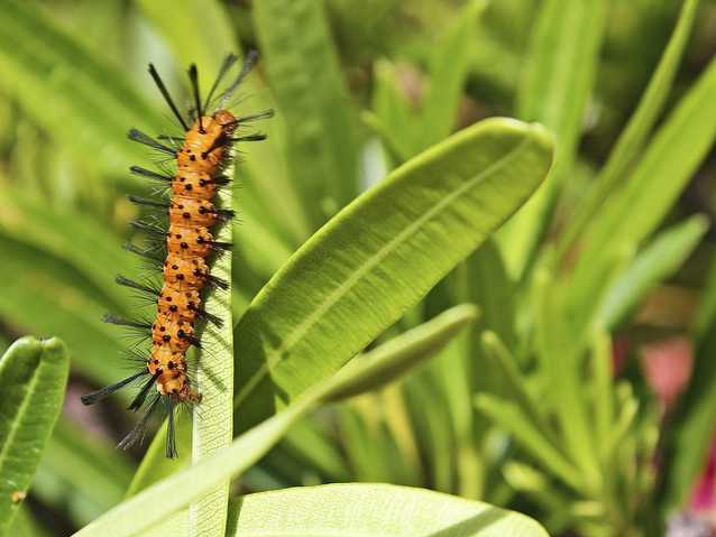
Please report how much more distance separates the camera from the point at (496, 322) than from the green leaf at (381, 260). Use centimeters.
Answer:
6.8 centimeters.
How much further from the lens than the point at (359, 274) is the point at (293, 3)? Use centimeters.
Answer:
6.4 centimeters.
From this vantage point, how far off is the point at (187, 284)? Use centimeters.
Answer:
19.5 centimeters.
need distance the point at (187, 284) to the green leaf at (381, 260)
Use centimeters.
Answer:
3.6 centimeters.
